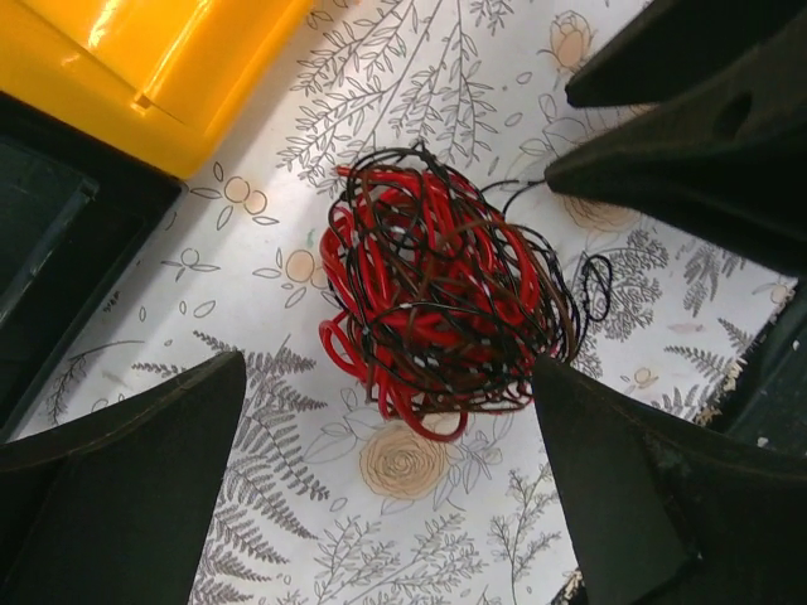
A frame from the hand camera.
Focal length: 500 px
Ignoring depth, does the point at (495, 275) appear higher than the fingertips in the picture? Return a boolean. True.
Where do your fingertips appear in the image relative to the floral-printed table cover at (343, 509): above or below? The fingertips appear above the floral-printed table cover at (343, 509) in the image.
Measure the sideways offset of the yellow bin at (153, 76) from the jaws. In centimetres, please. Should be 6.3 centimetres to the left.
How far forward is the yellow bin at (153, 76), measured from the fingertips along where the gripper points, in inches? About 1.9 inches, forward only.
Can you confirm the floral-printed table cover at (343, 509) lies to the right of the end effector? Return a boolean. false
